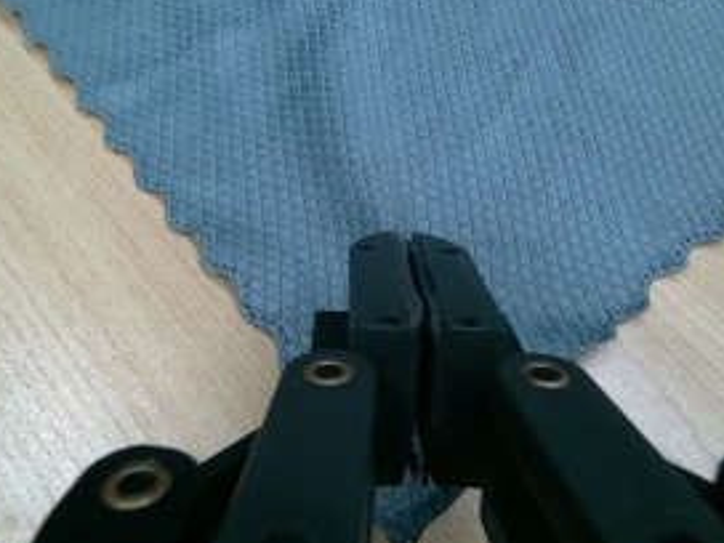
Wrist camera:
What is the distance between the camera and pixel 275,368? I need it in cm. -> 10.9 cm
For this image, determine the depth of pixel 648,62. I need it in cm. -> 14.8 cm
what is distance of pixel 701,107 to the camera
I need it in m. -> 0.142 m
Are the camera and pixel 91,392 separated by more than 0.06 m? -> yes
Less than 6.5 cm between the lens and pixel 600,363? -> no
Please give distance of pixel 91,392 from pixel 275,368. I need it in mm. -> 34 mm
